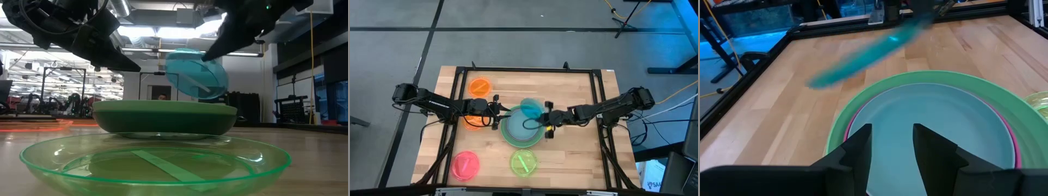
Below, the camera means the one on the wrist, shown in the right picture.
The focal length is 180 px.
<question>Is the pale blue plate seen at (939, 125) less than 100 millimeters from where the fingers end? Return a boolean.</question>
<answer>False</answer>
